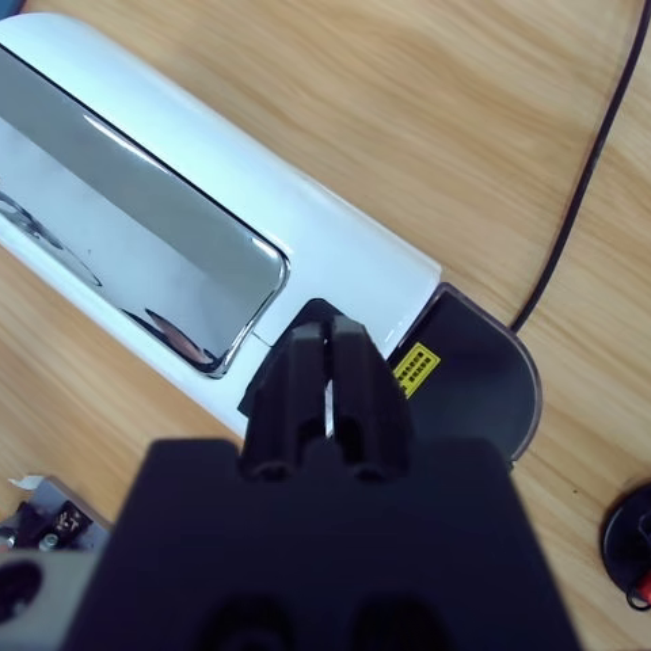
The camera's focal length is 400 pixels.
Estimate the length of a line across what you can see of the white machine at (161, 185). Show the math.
Real size ≈ 8.8 cm
Edge pixels: (79, 306), (212, 111)
Size in pixels = √((212 - 79)² + (306 - 111)²) = 236 px
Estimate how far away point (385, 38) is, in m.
0.311
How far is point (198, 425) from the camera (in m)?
0.383
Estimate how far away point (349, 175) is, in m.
0.329
